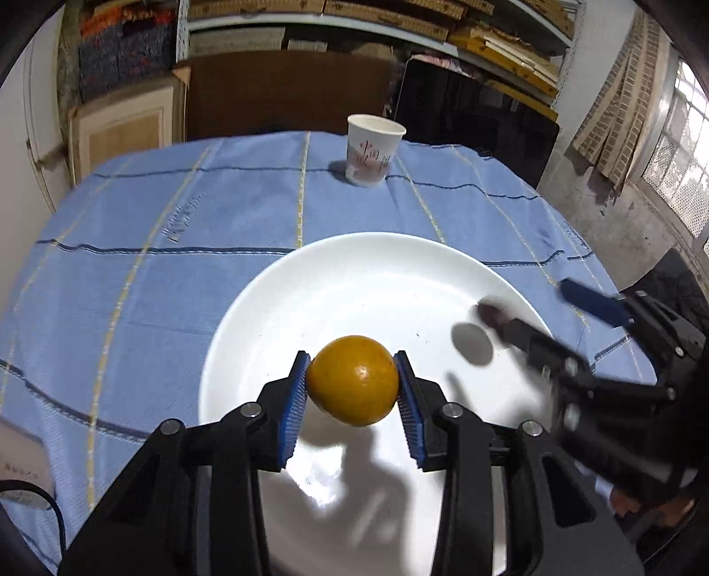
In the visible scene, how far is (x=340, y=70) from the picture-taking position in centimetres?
82.0

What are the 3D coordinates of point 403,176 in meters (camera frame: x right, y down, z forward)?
(0.077, -0.171, 0.370)

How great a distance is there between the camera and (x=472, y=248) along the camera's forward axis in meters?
0.29

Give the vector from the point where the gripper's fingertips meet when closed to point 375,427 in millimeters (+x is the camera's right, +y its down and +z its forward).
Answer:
(15, 46, 19)

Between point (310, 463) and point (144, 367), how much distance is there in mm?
129

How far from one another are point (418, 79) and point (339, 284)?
3.550 ft

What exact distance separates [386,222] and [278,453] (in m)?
0.27

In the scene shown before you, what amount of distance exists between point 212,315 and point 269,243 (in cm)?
8.9

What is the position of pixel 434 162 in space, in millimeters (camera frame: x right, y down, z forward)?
(148, -229, 428)

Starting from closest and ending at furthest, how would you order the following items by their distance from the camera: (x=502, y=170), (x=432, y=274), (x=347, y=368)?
(x=347, y=368) < (x=432, y=274) < (x=502, y=170)

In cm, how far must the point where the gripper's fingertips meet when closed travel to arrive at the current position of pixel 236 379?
6.3

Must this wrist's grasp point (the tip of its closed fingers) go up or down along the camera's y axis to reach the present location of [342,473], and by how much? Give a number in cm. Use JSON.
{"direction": "down", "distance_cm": 6.6}

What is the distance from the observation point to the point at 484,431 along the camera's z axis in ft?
0.21

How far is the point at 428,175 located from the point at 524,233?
7.00 inches

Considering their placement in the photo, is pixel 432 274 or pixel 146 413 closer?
pixel 146 413

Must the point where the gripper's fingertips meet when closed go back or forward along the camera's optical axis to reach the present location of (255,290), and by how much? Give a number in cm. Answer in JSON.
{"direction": "forward", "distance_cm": 2.8}

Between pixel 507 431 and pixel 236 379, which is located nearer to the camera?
pixel 507 431

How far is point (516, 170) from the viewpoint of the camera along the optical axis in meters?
1.21

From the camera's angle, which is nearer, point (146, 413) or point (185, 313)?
point (146, 413)

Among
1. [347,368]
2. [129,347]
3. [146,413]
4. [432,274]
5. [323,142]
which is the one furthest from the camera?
[323,142]

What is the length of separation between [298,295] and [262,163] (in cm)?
25.5

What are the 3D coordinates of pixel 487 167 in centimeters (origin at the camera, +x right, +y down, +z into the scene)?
(28.7, -26.1, 47.6)

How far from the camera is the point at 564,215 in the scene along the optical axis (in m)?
1.19

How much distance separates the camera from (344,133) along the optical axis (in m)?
1.03

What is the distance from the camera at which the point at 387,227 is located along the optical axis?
28.7cm

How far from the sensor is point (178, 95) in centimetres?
67.7

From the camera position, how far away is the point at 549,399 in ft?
0.53
